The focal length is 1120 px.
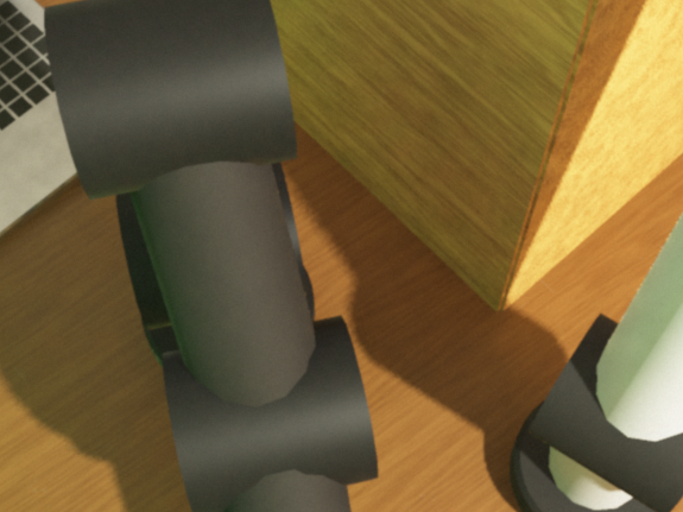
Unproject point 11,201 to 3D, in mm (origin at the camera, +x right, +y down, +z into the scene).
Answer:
(-282, -47, 957)

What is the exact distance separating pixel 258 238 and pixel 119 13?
14.0cm

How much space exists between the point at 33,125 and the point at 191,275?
438 mm

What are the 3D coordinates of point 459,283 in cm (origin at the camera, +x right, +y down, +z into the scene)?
(9.8, 2.3, 93.3)

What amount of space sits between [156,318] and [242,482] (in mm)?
155

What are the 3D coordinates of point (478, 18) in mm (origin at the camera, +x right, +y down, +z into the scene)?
(80, -139, 659)

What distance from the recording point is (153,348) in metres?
0.875

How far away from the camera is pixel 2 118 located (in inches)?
39.09

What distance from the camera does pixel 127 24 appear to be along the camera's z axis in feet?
1.848

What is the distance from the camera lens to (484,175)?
0.782 m

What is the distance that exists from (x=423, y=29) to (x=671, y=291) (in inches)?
9.57

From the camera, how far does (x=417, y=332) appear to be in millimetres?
914

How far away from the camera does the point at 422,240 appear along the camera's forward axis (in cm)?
95.0

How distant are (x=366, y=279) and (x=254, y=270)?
1.059 ft

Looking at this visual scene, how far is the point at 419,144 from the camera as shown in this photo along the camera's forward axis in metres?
0.832

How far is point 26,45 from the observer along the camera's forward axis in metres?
1.028

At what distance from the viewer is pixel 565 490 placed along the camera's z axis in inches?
31.96
